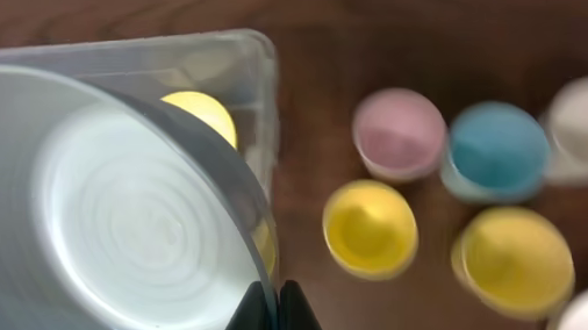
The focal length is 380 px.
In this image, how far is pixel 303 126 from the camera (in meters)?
0.435

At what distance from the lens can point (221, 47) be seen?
13.19 inches

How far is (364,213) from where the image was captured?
35.0cm

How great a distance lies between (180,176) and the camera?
128mm

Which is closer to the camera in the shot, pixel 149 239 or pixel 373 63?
pixel 149 239

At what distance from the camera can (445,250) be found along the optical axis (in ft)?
1.254

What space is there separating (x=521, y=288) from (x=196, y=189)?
0.304m

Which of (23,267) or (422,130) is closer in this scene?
(23,267)

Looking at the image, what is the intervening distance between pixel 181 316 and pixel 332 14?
1.343ft

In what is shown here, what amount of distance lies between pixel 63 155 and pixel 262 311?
100 mm

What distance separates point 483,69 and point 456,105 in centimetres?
5.0

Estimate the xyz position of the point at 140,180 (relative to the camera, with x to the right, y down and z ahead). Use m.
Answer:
(-0.055, 0.006, 0.132)

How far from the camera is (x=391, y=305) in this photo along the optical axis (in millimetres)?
378

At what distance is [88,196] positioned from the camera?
0.447ft

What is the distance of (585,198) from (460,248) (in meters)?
0.149

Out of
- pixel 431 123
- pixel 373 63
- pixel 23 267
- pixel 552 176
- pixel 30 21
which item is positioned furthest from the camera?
pixel 30 21

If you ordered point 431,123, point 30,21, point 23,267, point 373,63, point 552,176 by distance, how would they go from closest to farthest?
point 23,267
point 431,123
point 552,176
point 373,63
point 30,21

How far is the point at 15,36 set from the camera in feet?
1.742

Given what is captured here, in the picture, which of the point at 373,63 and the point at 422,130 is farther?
the point at 373,63

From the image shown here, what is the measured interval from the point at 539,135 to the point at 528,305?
0.135 m

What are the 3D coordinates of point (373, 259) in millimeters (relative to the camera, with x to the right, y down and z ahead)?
(69, 83, 334)

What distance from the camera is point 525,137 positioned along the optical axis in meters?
0.328

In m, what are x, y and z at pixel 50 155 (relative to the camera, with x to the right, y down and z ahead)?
(-0.089, -0.004, 0.131)
